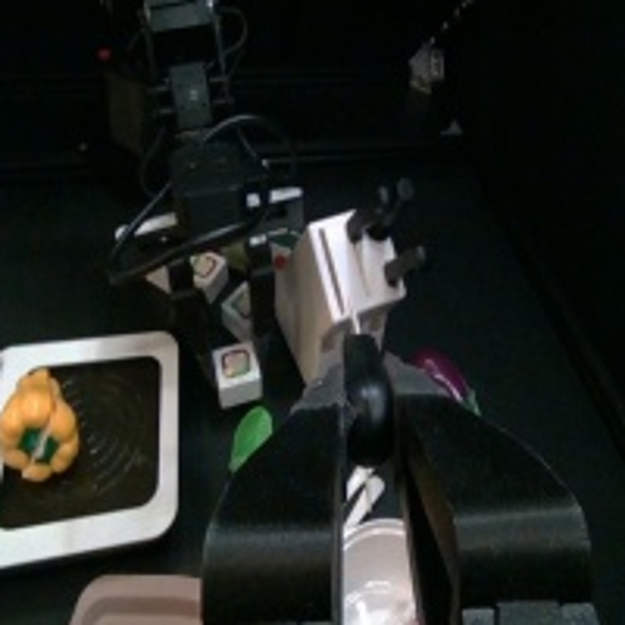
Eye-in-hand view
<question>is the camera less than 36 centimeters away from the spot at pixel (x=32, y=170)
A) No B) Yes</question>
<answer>A</answer>
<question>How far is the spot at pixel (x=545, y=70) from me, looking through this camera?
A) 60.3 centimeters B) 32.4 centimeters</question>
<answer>A</answer>
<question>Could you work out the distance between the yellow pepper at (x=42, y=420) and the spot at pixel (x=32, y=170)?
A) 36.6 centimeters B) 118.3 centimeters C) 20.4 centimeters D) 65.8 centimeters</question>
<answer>A</answer>
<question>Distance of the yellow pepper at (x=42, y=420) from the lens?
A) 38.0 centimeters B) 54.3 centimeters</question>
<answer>A</answer>
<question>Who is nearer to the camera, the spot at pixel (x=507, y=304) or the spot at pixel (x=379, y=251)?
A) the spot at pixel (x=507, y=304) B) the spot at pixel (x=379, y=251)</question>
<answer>B</answer>
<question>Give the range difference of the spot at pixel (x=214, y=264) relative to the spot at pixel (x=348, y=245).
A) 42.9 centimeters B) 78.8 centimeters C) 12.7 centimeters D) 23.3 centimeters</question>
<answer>C</answer>
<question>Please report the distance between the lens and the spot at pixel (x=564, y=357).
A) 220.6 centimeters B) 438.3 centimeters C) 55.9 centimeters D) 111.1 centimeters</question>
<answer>C</answer>
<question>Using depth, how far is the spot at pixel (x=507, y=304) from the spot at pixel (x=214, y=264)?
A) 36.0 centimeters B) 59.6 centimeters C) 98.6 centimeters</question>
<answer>A</answer>
